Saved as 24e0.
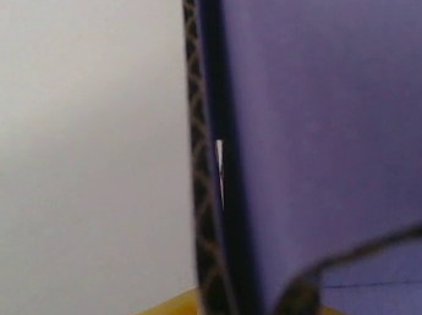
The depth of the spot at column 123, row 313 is 137 millimeters.
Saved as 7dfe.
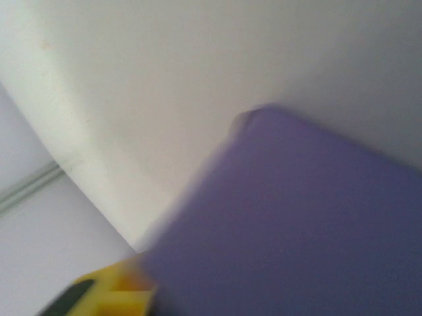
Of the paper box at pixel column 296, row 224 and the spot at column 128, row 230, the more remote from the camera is the spot at column 128, row 230.
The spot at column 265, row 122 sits 70 millimeters from the camera.
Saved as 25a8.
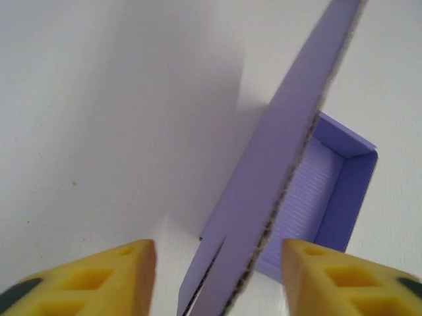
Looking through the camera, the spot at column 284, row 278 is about 88 millimeters away.
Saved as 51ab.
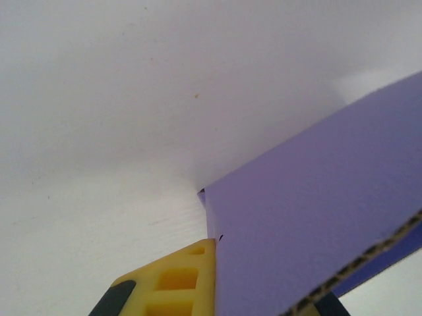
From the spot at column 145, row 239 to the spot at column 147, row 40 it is 168 millimeters.
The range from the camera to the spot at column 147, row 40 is 220 millimeters.
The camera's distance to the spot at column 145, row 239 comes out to 208 millimeters.
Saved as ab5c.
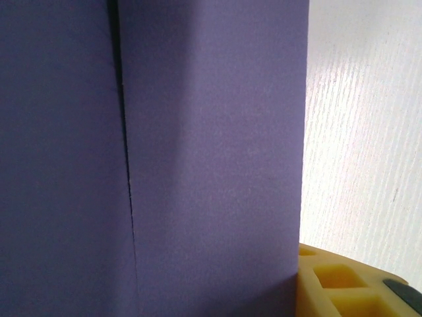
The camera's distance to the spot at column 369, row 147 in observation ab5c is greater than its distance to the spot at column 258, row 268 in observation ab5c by 100 millimeters.
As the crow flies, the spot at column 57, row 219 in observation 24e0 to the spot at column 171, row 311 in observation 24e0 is 83 millimeters.
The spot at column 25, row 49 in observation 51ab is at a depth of 212 millimeters.
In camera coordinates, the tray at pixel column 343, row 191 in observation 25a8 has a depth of 247 millimeters.
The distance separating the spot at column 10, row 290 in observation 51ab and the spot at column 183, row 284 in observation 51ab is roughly 205 millimeters.
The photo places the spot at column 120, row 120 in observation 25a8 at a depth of 235 millimeters.
